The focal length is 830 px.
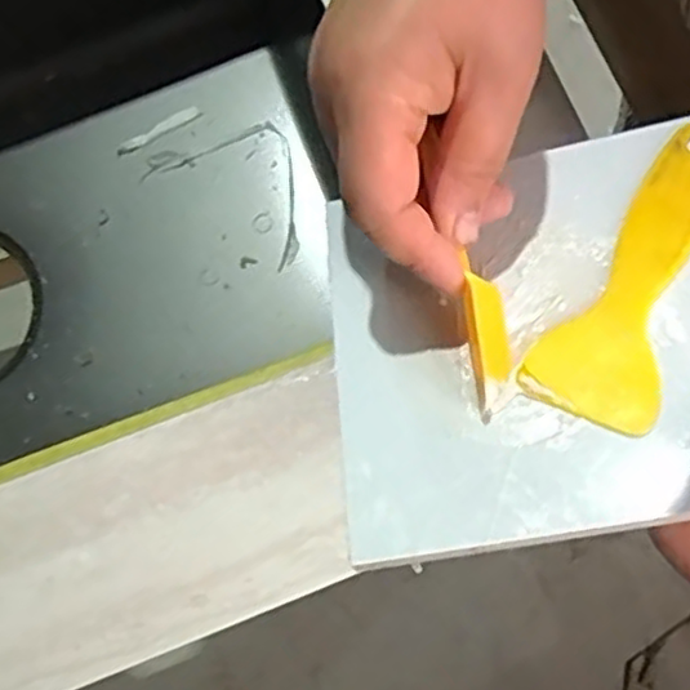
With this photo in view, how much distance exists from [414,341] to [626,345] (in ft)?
0.247

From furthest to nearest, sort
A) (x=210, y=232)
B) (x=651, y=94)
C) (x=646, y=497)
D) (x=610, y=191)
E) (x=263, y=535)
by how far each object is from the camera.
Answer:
(x=210, y=232) > (x=651, y=94) > (x=263, y=535) > (x=610, y=191) > (x=646, y=497)

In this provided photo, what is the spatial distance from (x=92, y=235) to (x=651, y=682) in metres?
0.944

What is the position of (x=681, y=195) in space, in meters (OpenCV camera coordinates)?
(0.123, -0.055, 0.297)

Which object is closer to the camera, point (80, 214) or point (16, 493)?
point (16, 493)

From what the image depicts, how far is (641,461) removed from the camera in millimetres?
261

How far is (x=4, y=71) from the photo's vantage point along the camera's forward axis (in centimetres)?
65.5

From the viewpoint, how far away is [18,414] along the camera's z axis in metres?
0.616

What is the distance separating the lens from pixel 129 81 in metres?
0.675

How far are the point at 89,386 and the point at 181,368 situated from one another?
6.8cm

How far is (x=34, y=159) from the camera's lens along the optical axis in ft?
2.195

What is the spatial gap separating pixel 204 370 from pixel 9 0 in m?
0.300

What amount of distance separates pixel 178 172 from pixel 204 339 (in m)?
0.141

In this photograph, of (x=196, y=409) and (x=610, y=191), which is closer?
(x=610, y=191)

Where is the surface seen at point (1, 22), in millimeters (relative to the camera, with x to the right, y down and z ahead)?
(-252, -237, 620)

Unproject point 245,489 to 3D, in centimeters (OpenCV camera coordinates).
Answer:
(-4.7, 6.9, 39.8)

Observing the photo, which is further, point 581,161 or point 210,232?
point 210,232

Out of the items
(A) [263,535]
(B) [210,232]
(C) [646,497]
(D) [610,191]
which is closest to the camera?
(C) [646,497]

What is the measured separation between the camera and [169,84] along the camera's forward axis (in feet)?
2.214

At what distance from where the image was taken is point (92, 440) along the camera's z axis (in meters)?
0.418

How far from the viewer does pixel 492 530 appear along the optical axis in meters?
0.268

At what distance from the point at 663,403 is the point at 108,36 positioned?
558 millimetres

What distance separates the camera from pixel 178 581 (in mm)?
389
